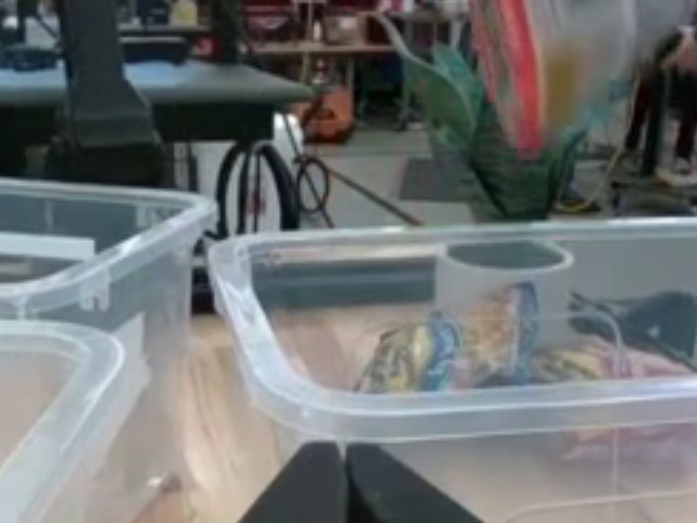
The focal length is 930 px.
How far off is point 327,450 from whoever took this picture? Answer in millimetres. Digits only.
103
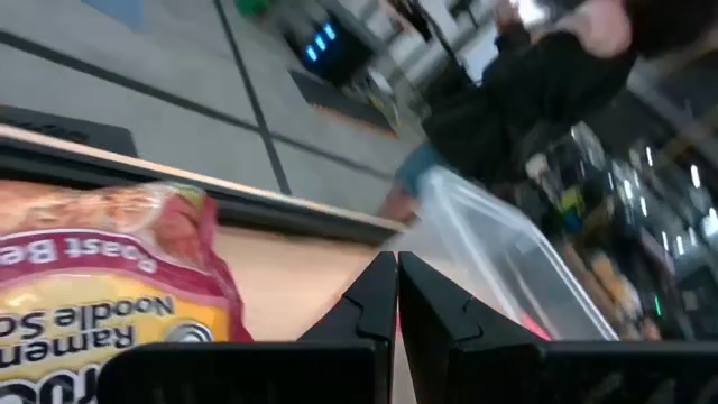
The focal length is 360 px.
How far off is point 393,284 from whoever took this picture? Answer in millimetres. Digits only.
82
